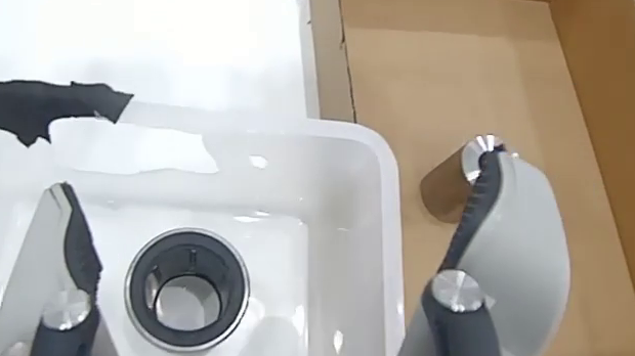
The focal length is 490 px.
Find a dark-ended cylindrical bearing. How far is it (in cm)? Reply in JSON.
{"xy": [186, 286], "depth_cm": 26.9}
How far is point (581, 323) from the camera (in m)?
0.294
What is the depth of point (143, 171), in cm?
24.5
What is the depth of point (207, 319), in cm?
26.6
